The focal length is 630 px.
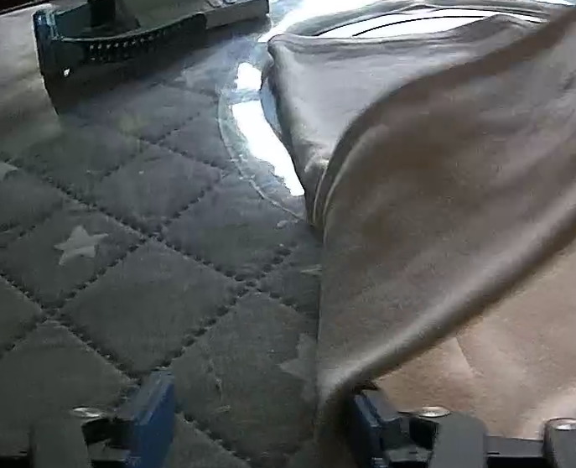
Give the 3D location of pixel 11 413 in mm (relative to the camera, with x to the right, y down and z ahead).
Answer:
(-90, 59, 184)

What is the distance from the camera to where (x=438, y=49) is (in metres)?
0.375

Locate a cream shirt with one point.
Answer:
(549,184)

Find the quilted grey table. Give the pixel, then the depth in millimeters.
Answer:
(54, 251), 250 millimeters

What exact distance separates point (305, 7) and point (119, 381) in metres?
0.364

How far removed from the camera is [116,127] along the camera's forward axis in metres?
0.333

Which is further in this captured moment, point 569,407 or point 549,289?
point 549,289

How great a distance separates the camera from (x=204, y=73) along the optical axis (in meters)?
0.379

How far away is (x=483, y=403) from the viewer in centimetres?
15.7

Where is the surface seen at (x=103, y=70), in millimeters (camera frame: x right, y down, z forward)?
(-127, -113, 406)

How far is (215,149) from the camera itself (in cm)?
30.3

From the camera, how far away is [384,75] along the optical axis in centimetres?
35.2

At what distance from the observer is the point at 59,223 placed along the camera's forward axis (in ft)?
0.872

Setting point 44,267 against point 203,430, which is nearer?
point 203,430

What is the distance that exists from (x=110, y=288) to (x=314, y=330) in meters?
0.081

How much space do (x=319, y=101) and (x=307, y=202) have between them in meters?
0.091

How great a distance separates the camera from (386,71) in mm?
357

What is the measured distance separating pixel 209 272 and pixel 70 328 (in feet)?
0.183
